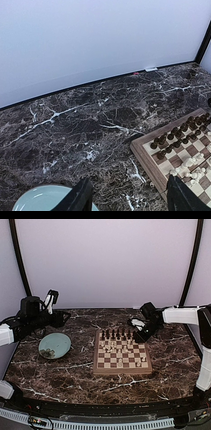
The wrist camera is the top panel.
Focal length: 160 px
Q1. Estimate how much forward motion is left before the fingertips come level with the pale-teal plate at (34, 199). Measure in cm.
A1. 7 cm.

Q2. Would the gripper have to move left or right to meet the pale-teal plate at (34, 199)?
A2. Left.

